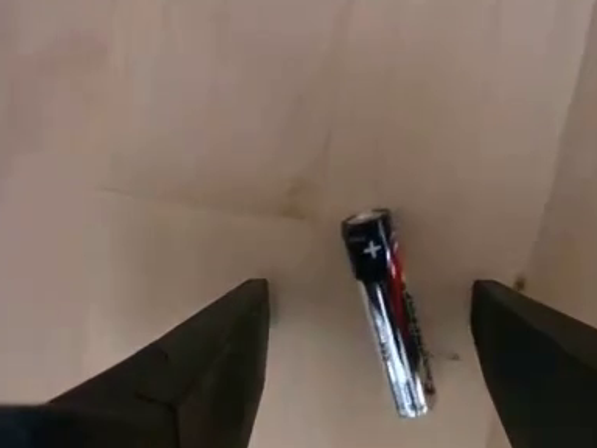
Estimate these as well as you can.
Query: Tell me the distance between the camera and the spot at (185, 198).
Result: 109 millimetres.
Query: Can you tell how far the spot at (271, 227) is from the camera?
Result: 109 millimetres.
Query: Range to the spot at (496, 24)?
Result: 98 millimetres.
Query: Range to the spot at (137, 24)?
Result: 103 millimetres.
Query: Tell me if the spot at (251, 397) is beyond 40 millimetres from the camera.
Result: Yes.
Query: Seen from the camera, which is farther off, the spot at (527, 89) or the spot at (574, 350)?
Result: The spot at (527, 89).
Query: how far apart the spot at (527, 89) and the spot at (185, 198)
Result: 75 millimetres.
